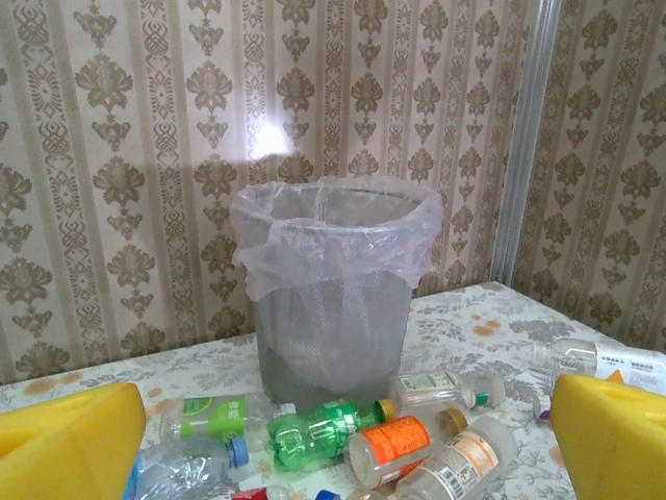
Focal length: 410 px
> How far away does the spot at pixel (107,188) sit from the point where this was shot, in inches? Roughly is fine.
That's 23 inches.
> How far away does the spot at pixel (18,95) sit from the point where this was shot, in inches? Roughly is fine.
That's 20 inches.
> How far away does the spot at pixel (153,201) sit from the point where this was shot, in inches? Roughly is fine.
That's 25 inches.
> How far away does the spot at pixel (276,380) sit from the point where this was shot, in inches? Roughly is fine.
That's 22 inches.
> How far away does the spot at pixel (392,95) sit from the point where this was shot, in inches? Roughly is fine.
That's 30 inches.
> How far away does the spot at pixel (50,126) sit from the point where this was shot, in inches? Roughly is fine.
That's 21 inches.
